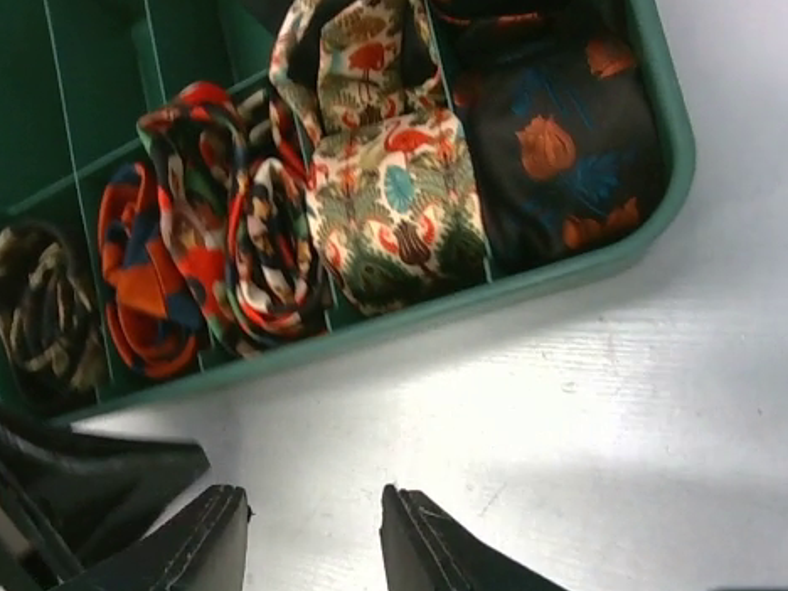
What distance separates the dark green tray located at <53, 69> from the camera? 35.2 cm
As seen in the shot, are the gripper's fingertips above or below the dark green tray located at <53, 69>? below
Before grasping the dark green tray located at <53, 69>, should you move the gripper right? no
